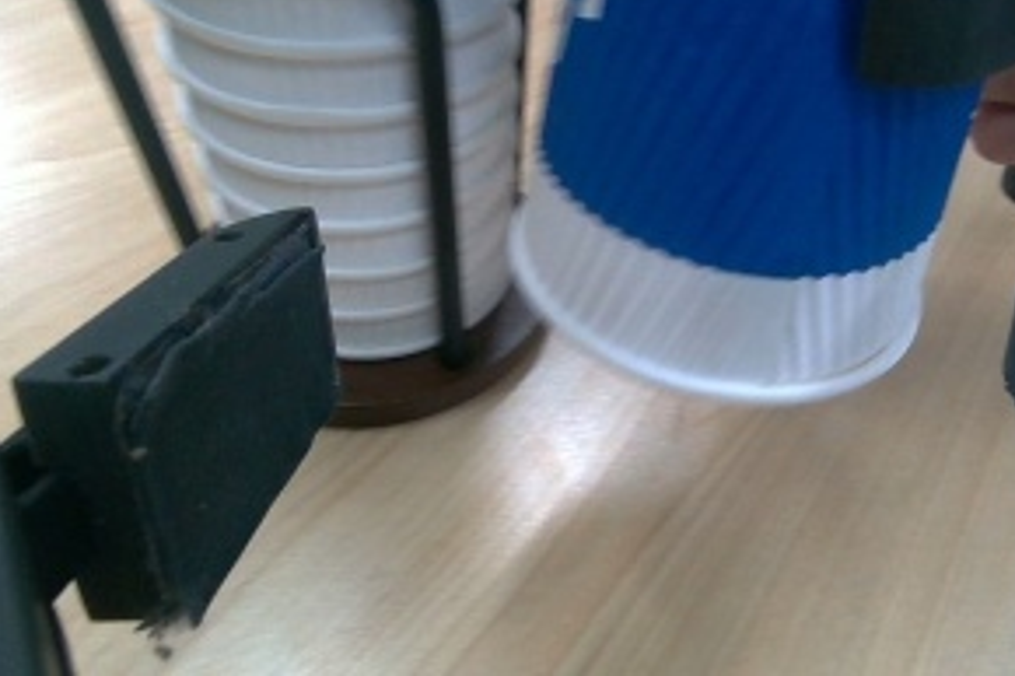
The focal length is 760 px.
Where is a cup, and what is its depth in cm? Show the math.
Location: (722, 236)
Edges: (560, 58), (961, 143)
Size in the image = √((961 - 560)² + (143 - 58)²) = 410 px
Physical size ≈ 5.6 cm
Distance from the camera = focal length · physical size / size in the image = 760 · 5.6 / 410 = 10.4 cm
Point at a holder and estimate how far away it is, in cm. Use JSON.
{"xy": [397, 390], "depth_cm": 19.7}
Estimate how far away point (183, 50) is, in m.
0.151
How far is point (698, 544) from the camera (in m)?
0.186
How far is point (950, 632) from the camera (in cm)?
17.7
